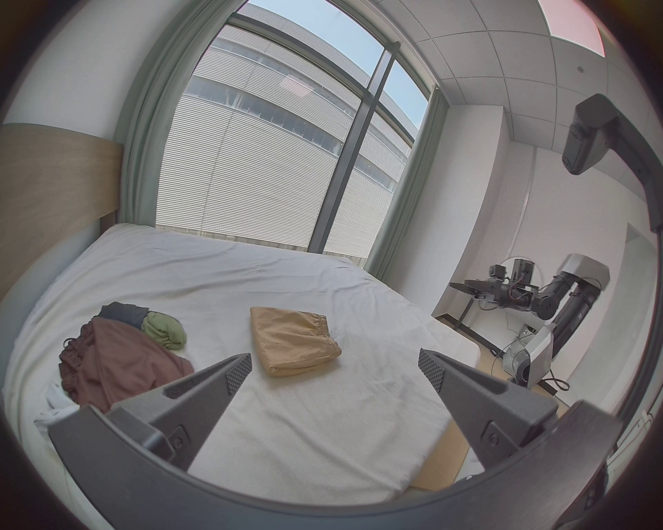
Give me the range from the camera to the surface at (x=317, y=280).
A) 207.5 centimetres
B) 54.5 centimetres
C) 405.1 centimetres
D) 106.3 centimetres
D

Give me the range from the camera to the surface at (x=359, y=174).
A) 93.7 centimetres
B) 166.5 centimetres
B

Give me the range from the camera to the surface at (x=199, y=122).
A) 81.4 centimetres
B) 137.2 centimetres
A

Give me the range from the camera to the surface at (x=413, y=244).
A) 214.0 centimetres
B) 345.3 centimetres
A

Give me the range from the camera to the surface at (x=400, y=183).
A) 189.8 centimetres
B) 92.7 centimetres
A

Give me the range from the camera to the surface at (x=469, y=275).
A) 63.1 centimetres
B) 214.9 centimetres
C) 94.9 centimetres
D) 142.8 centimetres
B

